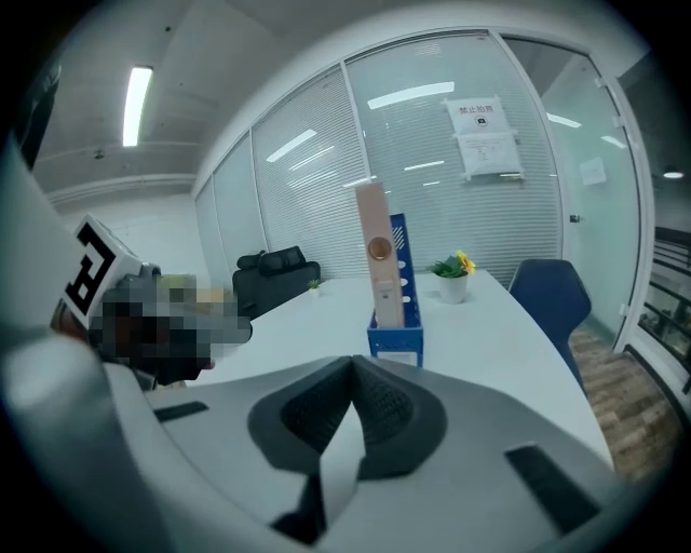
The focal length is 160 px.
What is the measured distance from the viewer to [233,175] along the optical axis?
148.9 cm

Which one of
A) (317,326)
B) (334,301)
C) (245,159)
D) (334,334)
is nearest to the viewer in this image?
(334,334)

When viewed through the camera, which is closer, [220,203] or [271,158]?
[271,158]

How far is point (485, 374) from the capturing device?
0.23 metres

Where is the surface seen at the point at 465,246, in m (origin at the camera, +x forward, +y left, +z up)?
(0.779, -0.624, 0.157)

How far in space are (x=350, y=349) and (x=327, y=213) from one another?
0.95m

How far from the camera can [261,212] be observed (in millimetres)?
1392

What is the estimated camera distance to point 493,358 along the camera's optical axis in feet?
0.83

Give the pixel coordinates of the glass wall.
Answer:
[432, 196]

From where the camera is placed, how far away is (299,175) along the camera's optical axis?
1109mm

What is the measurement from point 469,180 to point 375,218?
856 mm

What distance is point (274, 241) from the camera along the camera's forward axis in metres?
1.41

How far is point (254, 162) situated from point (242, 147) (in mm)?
383

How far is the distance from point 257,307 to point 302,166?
1116mm

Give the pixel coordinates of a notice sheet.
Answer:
[481,139]

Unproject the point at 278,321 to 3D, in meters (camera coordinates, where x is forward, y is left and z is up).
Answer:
(0.641, 0.312, -0.195)

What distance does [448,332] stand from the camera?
37.8 centimetres

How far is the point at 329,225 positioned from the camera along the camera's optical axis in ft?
3.65

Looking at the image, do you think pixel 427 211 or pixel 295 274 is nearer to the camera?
pixel 427 211
